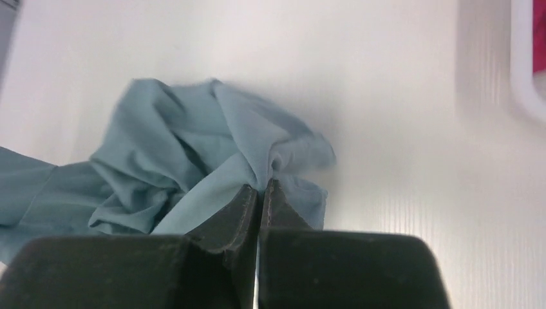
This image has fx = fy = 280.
* **depth to the spot at pixel 471,109 (m):** 0.316
* **greater camera distance (the spot at pixel 504,129, the spot at pixel 216,20):** spot at pixel 216,20
* **closest to lens, the spot at pixel 488,246 or the spot at pixel 361,64:** spot at pixel 488,246
* **the spot at pixel 355,155 camera range (m):** 0.346
* **depth of the spot at pixel 428,150 (m):** 0.322
* **straight-line distance the spot at pixel 361,64 to the spot at pixel 216,20 (m):** 0.249
